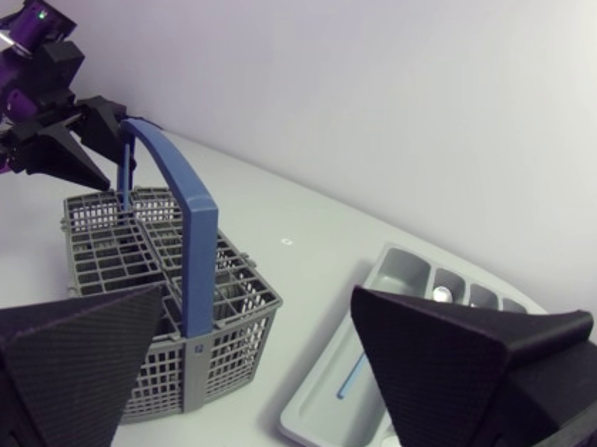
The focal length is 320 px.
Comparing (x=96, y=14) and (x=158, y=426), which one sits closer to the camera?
(x=158, y=426)

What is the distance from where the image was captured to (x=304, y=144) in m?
0.80

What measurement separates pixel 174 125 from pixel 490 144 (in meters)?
0.94

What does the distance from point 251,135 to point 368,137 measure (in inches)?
12.94

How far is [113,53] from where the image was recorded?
1.05 metres

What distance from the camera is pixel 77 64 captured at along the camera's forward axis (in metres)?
0.22

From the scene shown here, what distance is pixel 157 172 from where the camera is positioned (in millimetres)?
691

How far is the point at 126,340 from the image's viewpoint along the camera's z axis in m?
0.07

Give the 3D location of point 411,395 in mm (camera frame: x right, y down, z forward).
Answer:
(29, 42, 68)

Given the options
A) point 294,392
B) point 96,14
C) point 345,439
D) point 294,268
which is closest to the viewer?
point 345,439

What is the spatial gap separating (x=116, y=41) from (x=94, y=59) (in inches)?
8.33

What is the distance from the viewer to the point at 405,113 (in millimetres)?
657

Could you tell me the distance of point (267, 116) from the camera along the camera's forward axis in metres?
0.82

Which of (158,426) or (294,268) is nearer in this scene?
(158,426)

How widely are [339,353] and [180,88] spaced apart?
3.047 feet

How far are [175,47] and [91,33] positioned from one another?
677 mm

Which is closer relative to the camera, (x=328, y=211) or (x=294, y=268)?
(x=294, y=268)

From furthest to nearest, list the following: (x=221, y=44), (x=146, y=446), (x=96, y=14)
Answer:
(x=96, y=14) → (x=221, y=44) → (x=146, y=446)

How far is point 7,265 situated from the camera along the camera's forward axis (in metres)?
0.31

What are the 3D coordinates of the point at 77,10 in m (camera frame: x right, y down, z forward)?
(-1.112, -1.115, 1.113)

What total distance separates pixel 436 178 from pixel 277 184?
1.241 feet

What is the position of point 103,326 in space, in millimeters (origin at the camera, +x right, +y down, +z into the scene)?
(-44, 24, 61)

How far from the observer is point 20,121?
0.20m
